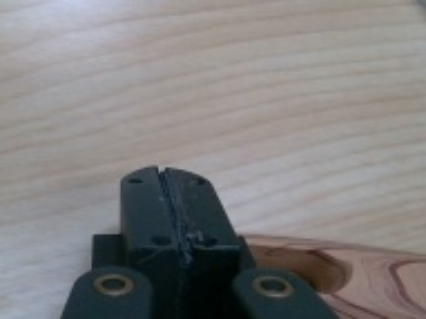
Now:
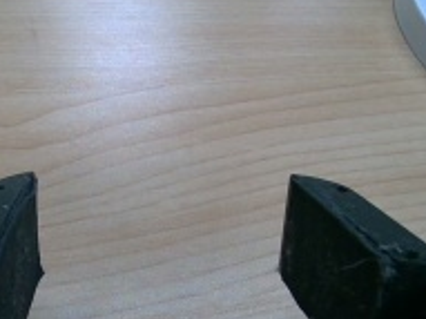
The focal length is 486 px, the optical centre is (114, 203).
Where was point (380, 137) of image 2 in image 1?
[352, 54]
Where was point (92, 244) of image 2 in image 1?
[34, 177]
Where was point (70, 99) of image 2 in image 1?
[5, 2]
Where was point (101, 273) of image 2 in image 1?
[45, 211]
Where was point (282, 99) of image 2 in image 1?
[249, 8]
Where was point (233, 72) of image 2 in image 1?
out of view
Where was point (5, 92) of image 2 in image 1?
out of view
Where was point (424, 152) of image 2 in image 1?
[397, 72]
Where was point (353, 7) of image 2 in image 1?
out of view
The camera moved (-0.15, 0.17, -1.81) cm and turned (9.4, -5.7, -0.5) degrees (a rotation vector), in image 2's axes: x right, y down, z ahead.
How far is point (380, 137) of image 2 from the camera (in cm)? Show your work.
Same point in image 1: (352, 54)
Lens distortion: small
Corrected for the turn = (352, 54) rotated by (-9.4, 5.7, 0.5) degrees = (406, 134)
Parallax in x = 406 - 380 = 26 px
Pixels from centre = 406 - 114 = 292 px
Depth = (focal length * move right - pixels from centre * move ahead) / parallax = (486 * (-0.15) - 292 * (-1.81)) / 26 = (-72.9 - (-528.52)) / 26 = 455.62 / 26 = 17.5 cm
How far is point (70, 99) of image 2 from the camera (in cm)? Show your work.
Same point in image 1: (5, 2)
Lens distortion: small
Corrected for the turn = (5, 2) rotated by (-9.4, 5.7, 0.5) degrees = (60, 92)
Parallax in x = 60 - 70 = -10 px
Pixels from centre = 60 - 114 = -54 px
Depth = (focal length * move right - pixels from centre * move ahead) / parallax = (486 * (-0.15) - (-54) * (-1.81)) / (-10) = (-72.9 - 97.74) / (-10) = -170.64 / (-10) = 17.1 cm
